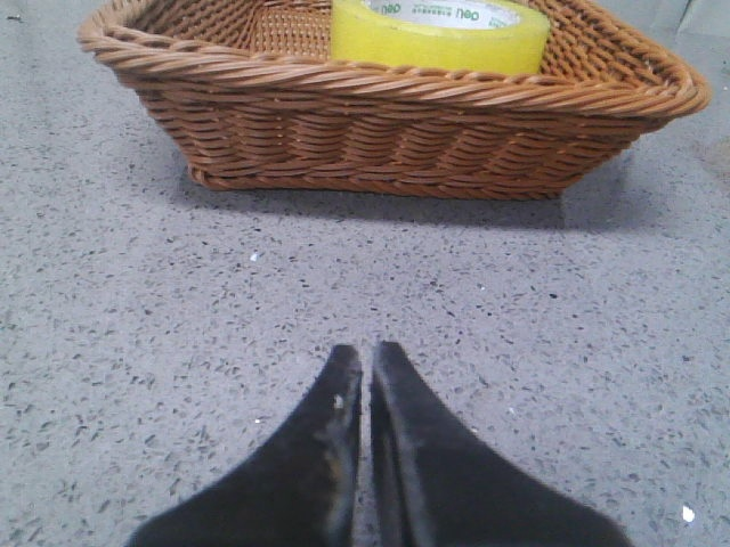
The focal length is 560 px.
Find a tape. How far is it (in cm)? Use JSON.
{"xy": [452, 34], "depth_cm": 24.9}
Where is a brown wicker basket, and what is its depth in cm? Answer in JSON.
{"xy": [236, 79], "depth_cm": 18.7}
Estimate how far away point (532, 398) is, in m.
0.17
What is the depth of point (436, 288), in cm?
20.9
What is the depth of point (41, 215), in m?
0.22
